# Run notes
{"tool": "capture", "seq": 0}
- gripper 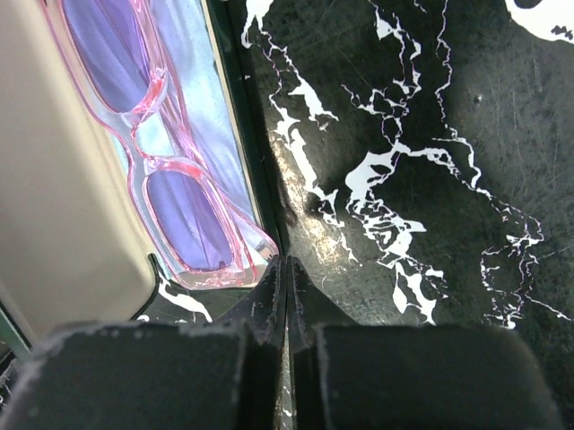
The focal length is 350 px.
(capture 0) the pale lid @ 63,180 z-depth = 0.149m.
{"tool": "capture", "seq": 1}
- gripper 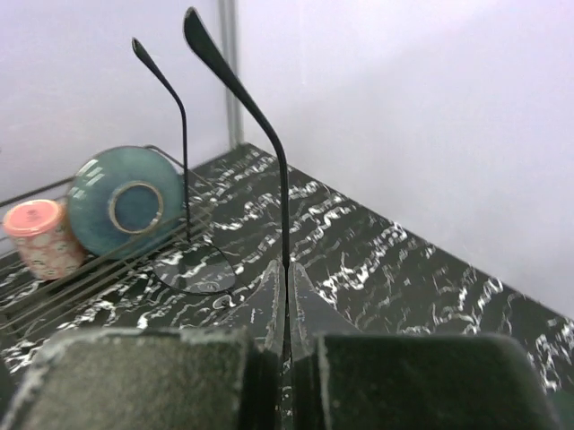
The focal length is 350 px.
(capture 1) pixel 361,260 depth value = 0.710m.
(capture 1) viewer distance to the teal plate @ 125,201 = 0.616m.
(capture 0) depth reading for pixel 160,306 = 0.230m.
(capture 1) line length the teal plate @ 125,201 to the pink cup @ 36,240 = 0.147m.
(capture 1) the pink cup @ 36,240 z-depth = 0.556m.
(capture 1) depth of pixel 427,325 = 0.603m.
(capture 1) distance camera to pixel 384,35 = 0.610m.
